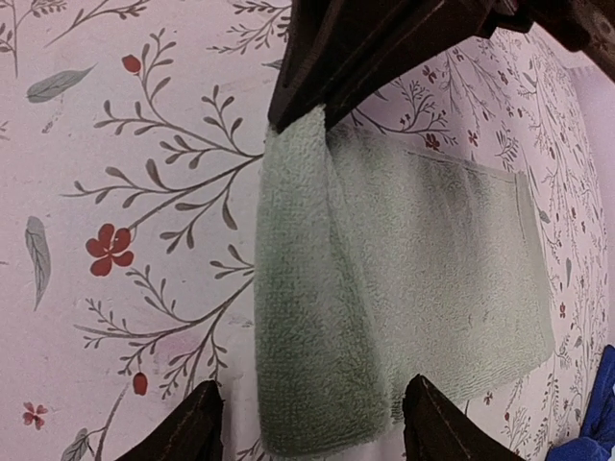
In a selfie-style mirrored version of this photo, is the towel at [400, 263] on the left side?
Yes.

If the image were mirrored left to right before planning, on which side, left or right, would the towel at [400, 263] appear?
Left.

